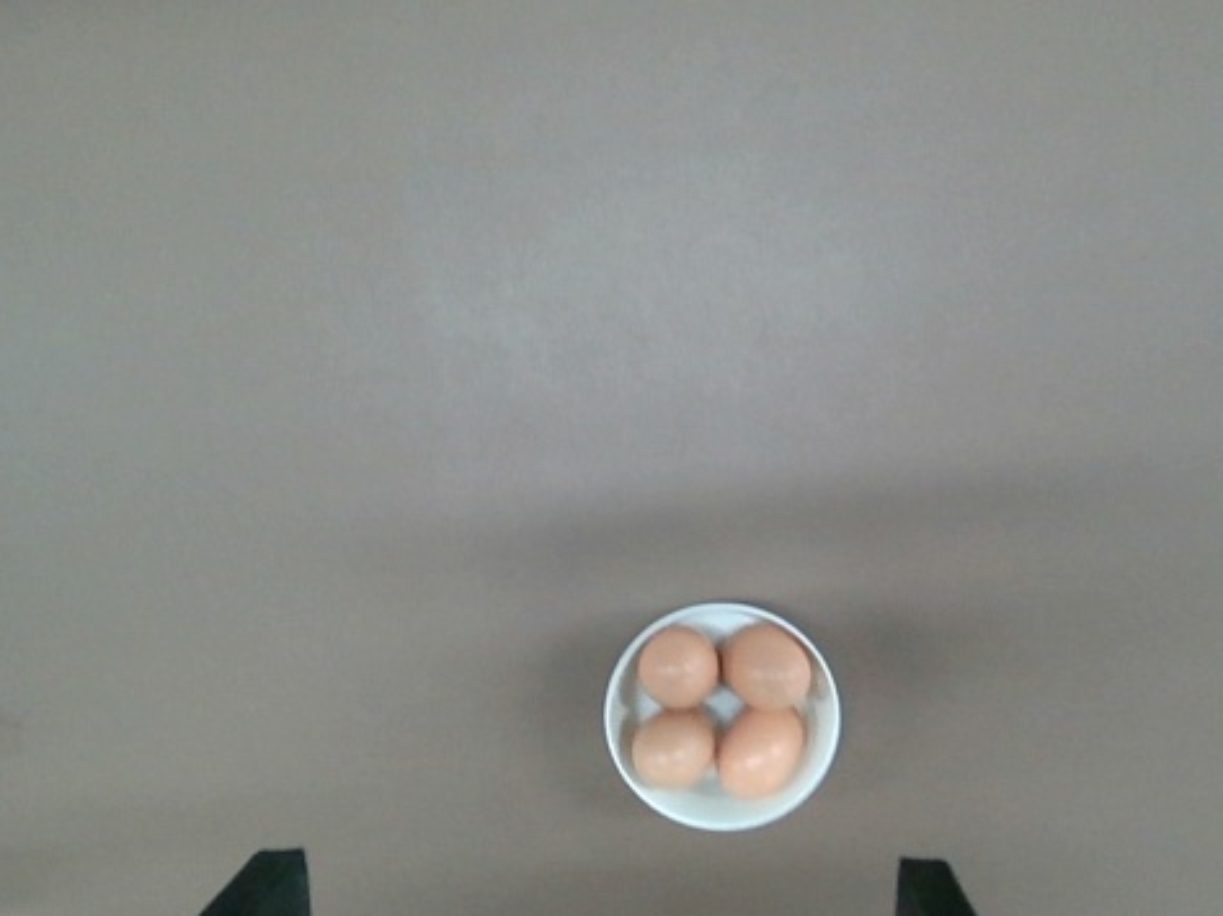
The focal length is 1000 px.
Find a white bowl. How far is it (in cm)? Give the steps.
Location: (703, 806)
Endpoints: (605, 716), (839, 716)
Size in the image = 839 − 605 = 234 px
Physical size ≈ 12.1 cm
Depth = focal length × physical size ÷ size in the image = 1000 × 12.1 ÷ 234 = 51.7 cm
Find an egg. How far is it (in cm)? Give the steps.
Location: (759, 754)
Endpoints: (761, 710), (761, 796)
Size in the image = 796 − 710 = 86 px
Physical size ≈ 4.3 cm
Depth = focal length × physical size ÷ size in the image = 1000 × 4.3 ÷ 86 = 50.0 cm
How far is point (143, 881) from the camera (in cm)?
57.6
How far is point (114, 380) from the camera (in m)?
0.539
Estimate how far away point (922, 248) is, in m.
0.524
